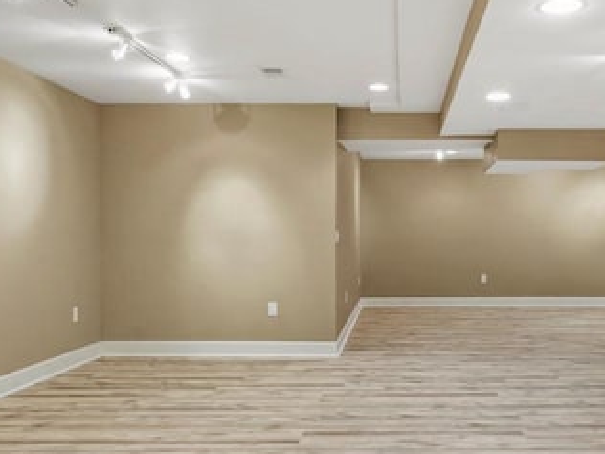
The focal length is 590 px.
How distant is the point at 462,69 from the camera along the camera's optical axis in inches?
158

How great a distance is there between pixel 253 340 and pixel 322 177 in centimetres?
182

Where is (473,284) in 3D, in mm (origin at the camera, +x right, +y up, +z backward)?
(3003, -1006, -9984)

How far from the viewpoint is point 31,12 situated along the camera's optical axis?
154 inches

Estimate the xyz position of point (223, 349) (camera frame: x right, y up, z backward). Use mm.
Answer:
(-777, -1267, -6299)

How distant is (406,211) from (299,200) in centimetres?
442

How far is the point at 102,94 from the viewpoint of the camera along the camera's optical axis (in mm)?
6152

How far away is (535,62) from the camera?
3.72m

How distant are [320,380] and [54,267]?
258 cm

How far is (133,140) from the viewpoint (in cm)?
652

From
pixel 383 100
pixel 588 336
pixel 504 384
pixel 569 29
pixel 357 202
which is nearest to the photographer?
pixel 569 29

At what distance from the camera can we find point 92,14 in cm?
385

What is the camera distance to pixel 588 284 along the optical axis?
9.59 m

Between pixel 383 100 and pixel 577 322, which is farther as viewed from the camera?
pixel 577 322

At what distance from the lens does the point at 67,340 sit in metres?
5.96

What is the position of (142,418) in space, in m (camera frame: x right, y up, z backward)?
(-1.06, -1.32, -4.29)

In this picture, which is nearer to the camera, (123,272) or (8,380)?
(8,380)

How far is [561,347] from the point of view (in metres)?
6.29

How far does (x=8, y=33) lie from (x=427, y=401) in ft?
12.8

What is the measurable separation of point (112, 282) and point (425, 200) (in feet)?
18.2

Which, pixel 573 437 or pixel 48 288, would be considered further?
pixel 48 288

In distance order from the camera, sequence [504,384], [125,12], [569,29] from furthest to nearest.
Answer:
[504,384] > [125,12] > [569,29]

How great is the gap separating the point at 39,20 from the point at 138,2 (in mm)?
829
